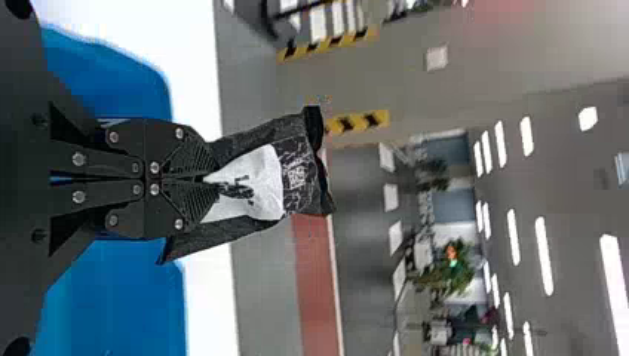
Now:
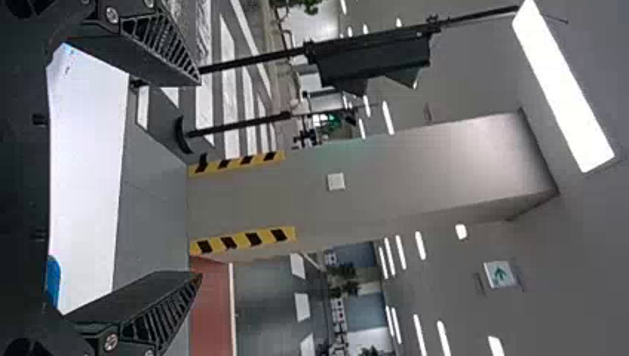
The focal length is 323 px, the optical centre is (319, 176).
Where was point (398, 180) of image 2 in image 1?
[516, 51]
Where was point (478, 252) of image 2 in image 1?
[608, 145]
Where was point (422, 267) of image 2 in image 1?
[525, 164]
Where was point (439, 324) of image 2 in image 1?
[539, 220]
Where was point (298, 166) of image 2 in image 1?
[393, 43]
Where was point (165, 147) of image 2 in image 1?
[253, 30]
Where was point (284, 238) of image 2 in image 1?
[377, 122]
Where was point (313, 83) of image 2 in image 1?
out of view
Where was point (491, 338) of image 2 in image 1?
[606, 239]
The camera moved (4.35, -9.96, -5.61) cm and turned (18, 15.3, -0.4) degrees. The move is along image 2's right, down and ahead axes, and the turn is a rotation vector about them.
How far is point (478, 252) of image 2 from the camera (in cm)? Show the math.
Same point in image 1: (608, 145)
Lens distortion: small
Corrected for the turn = (608, 145) rotated by (-18, -15.3, 0.4) degrees = (483, 246)
Shift in y = 246 − 252 = -6 px, too small to triangulate
Estimated depth ≈ 374.4 cm
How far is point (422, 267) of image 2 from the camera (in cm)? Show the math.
Same point in image 1: (525, 164)
Lens distortion: small
Corrected for the turn = (525, 164) rotated by (-18, -15.3, 0.4) degrees = (424, 265)
Shift in x = 424 − 422 = 2 px, too small to triangulate
Estimated depth ≈ 664.5 cm
